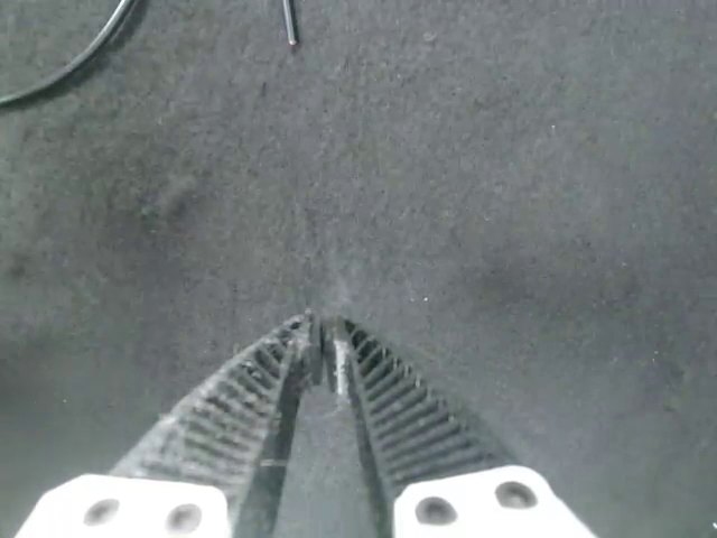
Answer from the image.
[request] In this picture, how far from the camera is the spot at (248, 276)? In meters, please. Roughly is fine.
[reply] 0.20m
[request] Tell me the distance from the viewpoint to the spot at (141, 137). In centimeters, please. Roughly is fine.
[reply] 19cm
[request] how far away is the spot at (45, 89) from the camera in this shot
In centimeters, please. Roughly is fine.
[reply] 19cm
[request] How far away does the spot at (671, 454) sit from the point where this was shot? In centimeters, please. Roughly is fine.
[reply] 21cm
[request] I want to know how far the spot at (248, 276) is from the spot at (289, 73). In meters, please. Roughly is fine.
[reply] 0.08m
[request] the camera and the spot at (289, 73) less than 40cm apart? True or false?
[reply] true
